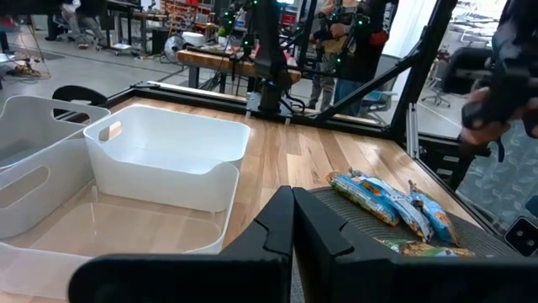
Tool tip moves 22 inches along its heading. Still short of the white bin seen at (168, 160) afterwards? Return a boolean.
false
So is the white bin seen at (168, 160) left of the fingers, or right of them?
I'm going with left.
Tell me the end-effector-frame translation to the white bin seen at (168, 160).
Move the gripper 7.0 inches left, 4.1 inches down and 12.2 inches forward.
